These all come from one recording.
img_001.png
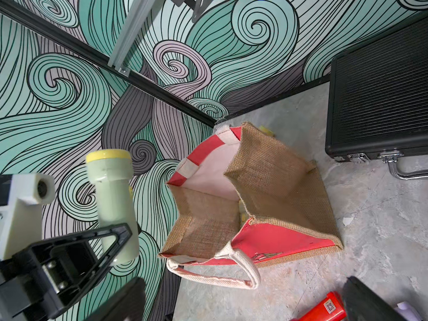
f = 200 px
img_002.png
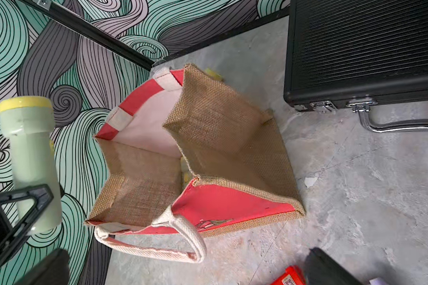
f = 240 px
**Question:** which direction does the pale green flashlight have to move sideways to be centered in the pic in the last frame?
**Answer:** right

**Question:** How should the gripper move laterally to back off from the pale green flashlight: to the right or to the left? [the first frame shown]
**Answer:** right

